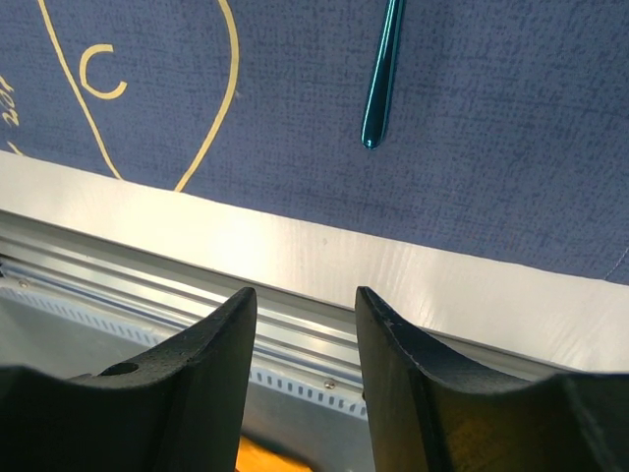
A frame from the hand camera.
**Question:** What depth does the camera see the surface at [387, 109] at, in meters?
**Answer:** It's 0.178 meters away.

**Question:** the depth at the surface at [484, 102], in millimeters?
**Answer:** Estimated at 163 millimeters.

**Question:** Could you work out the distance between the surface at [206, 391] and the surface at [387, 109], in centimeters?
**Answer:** They're about 14.7 centimeters apart.

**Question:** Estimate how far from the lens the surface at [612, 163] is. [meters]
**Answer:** 0.161 meters, roughly.

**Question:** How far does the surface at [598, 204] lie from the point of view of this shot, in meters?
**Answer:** It's roughly 0.173 meters from the lens.

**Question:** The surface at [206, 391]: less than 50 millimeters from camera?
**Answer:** No.

